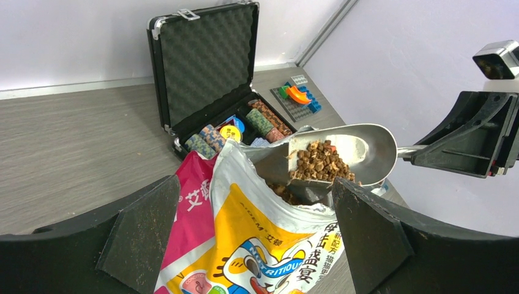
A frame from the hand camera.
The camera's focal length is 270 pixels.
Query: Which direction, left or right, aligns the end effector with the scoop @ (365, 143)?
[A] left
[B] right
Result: B
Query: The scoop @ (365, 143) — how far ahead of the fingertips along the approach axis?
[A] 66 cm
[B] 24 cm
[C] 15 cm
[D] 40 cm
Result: C
